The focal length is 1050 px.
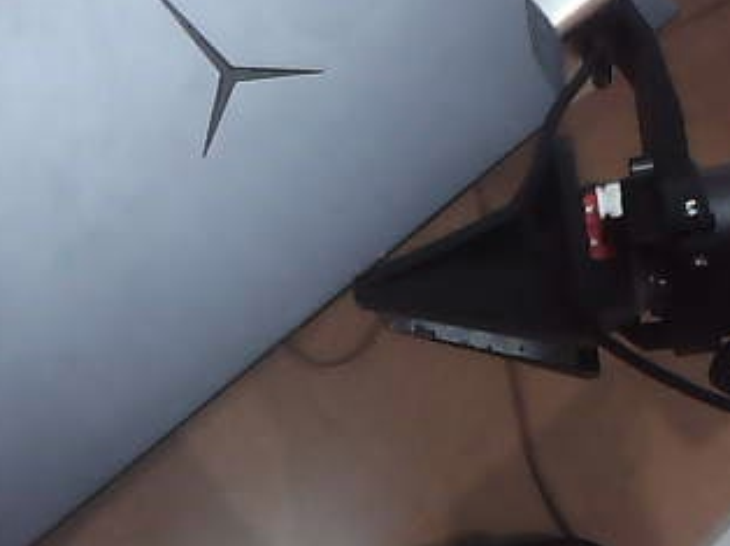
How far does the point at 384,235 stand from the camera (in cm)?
41.1

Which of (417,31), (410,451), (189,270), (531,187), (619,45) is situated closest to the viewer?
(531,187)

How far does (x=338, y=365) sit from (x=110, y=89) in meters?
0.816

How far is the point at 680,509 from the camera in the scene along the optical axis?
1.213m

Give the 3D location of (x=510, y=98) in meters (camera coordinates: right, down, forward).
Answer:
(0.060, -0.072, 0.439)

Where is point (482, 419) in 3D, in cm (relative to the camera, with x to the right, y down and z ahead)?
(13.6, 16.9, 121.2)

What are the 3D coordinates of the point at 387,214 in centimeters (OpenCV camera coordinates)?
(0.9, -2.3, 41.4)

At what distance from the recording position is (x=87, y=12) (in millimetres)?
422

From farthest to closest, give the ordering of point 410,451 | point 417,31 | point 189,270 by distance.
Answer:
1. point 410,451
2. point 417,31
3. point 189,270

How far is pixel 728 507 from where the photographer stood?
122.1 centimetres

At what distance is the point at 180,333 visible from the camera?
38.6cm

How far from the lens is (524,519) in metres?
1.180

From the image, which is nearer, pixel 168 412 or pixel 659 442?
pixel 168 412

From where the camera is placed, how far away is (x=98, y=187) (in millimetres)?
399

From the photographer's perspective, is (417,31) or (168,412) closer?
(168,412)

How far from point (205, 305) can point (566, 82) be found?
6.13 inches

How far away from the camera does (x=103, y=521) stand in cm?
111.0

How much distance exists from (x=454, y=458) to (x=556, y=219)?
89.7cm

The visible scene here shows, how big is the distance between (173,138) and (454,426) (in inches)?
33.29

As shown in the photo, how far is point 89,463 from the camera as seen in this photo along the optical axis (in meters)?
0.366

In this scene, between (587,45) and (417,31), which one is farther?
(417,31)

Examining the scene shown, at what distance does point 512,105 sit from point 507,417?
2.696 feet

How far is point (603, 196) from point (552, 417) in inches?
37.56
